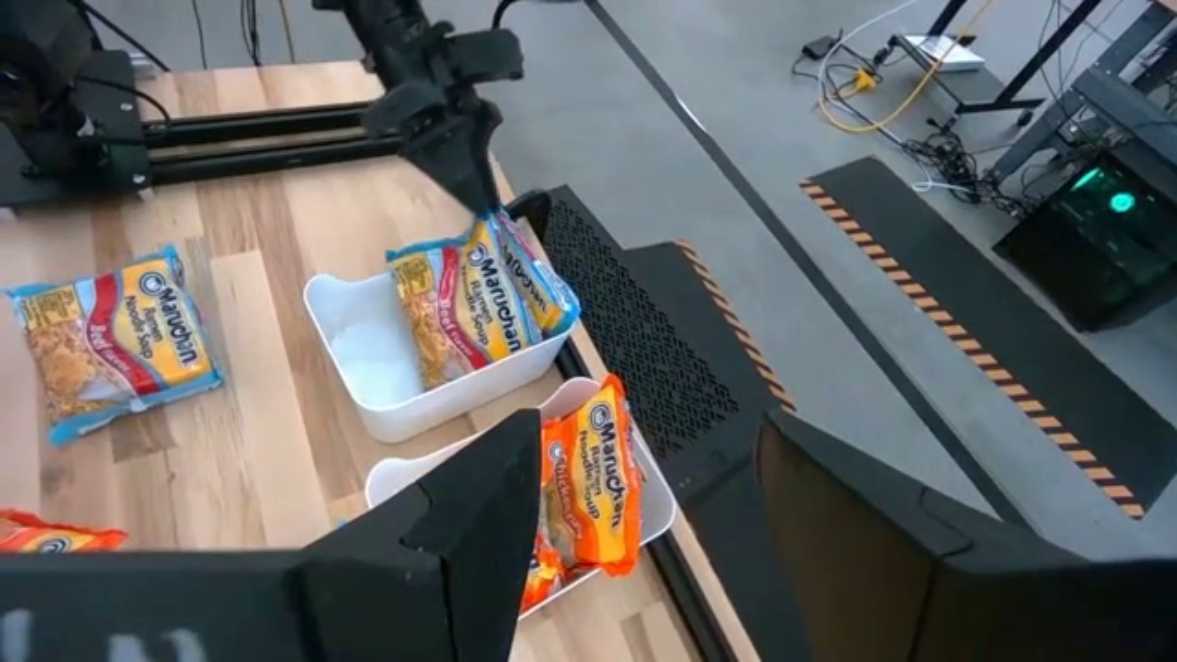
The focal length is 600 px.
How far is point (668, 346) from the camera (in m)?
0.97
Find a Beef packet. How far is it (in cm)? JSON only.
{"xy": [113, 324], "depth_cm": 46.6}
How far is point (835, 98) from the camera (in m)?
2.63
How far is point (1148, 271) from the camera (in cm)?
190.7
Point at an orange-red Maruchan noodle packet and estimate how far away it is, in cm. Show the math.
Position in the image: (594, 490)
Endpoints: (589, 401), (597, 566)
Span in pixels = √((597 − 589)² + (566 − 401)²) = 165 px
Actual span ≈ 11.9 cm
Depth = focal length × actual span / span in pixels = 600 × 11.9 / 165 = 43.3 cm
